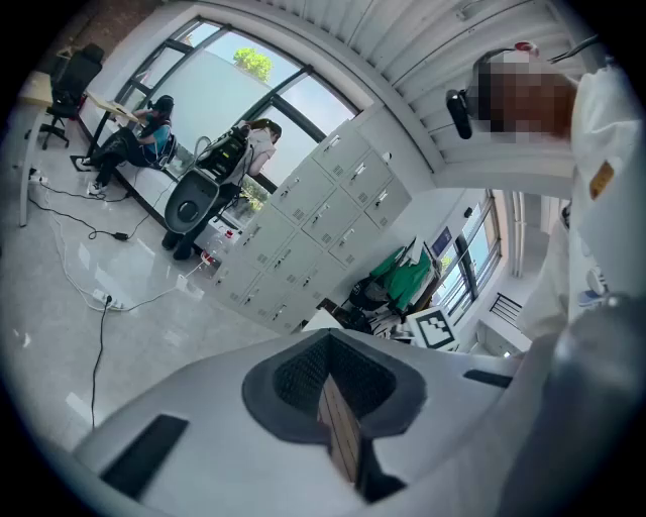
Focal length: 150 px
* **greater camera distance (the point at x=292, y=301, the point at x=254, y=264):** the point at x=292, y=301
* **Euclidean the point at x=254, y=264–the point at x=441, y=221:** 102.2 in
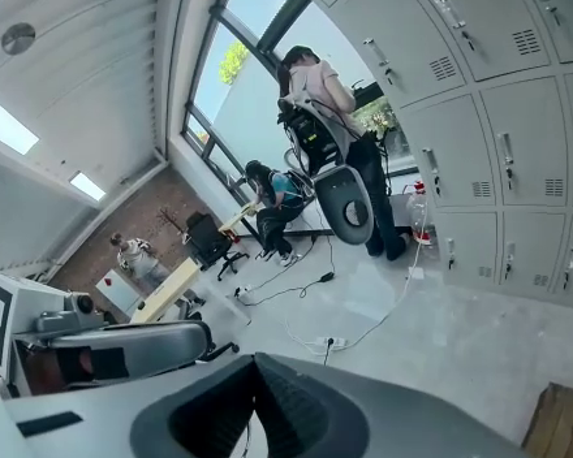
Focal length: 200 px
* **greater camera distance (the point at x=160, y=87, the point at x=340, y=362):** the point at x=160, y=87
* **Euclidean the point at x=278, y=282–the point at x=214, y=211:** 126.8 in
